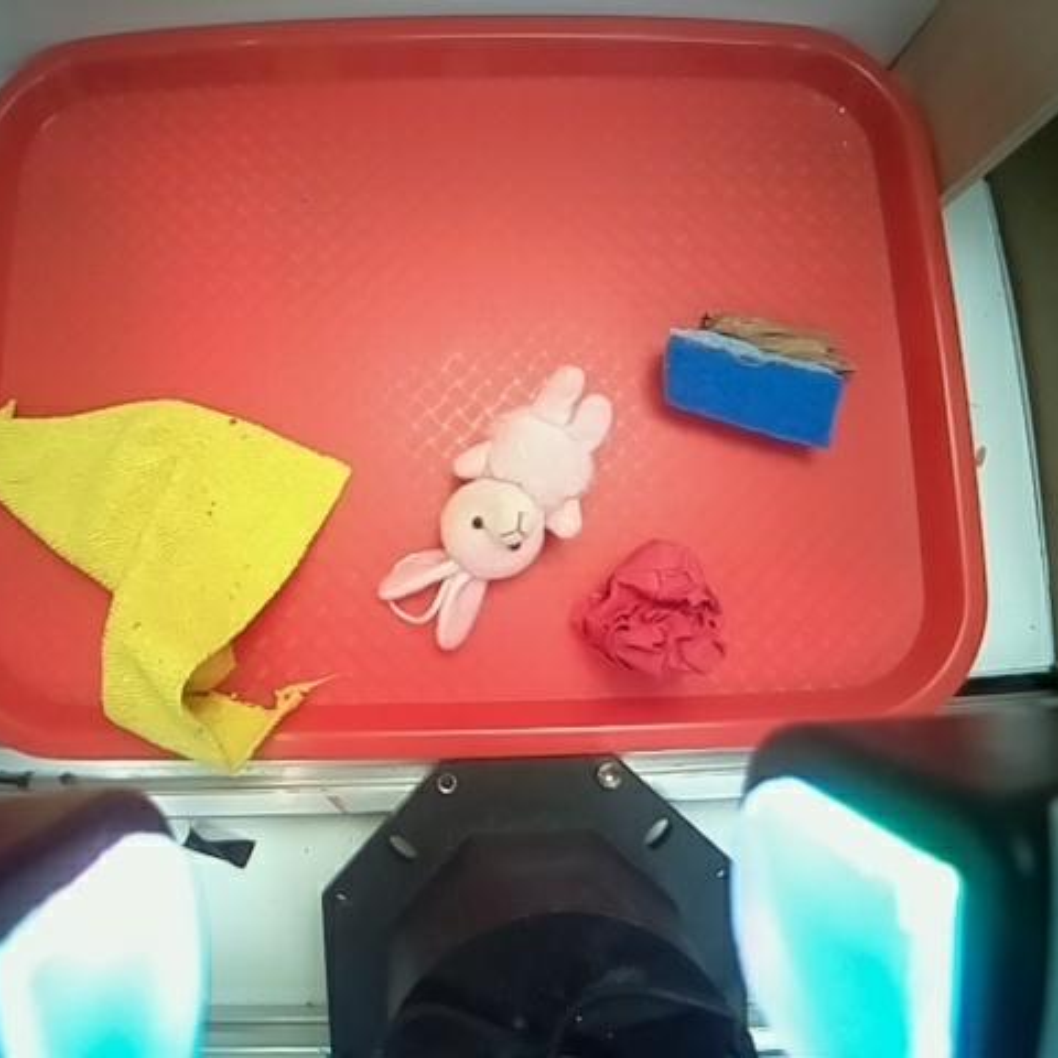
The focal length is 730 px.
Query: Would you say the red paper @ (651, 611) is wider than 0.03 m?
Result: Yes.
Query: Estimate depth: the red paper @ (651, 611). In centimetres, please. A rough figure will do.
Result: Its depth is about 25 cm.
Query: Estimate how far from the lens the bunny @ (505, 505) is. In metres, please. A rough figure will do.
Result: About 0.25 m.
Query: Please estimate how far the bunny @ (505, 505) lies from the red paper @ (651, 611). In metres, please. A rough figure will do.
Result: ~0.06 m
